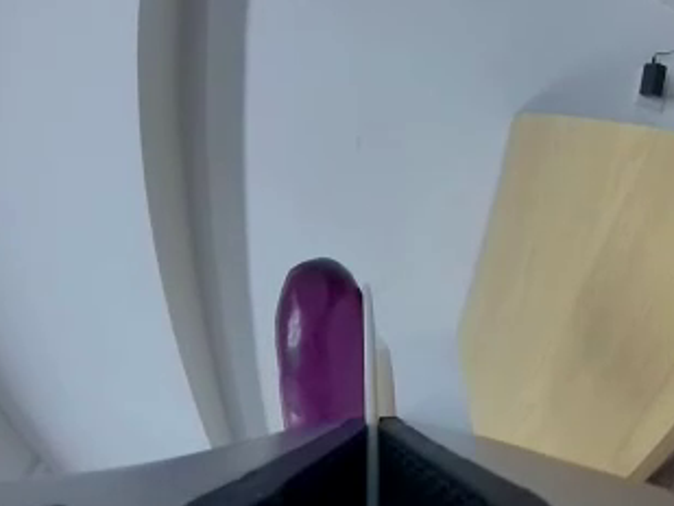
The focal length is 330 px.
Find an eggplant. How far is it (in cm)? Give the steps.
Location: (321, 343)
Edge pixels: (275, 345), (365, 340)
Apparent size = √((365 - 275)² + (345 - 340)²) = 90 px
Real size ≈ 4.0 cm
Distance = focal length × real size / apparent size = 330 × 4.0 / 90 = 14.7 cm
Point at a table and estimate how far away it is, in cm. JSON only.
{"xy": [633, 282], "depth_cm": 27.3}
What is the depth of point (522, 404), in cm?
46.4
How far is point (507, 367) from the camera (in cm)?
55.3
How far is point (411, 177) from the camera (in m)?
0.76
